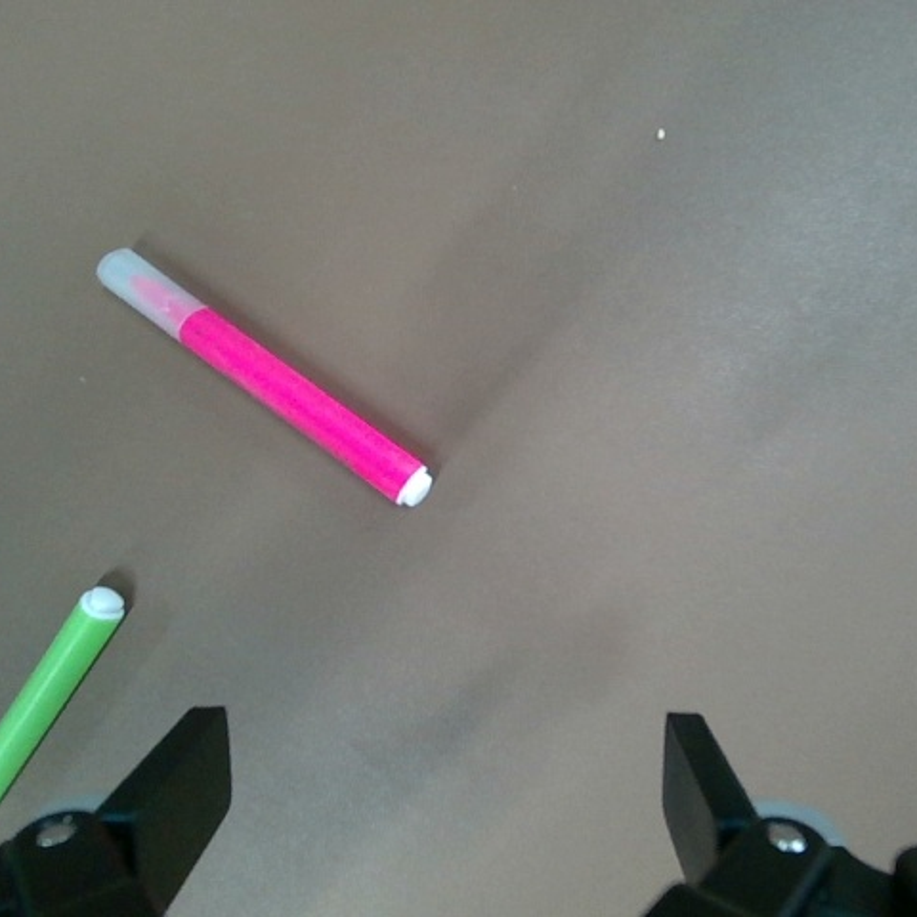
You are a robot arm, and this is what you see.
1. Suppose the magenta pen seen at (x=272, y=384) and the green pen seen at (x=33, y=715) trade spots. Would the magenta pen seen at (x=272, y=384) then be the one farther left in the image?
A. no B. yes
B.
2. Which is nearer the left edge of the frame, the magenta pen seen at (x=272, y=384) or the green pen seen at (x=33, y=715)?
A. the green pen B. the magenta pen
A.
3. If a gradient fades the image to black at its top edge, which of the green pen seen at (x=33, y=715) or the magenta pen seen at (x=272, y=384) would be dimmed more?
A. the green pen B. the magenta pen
B.
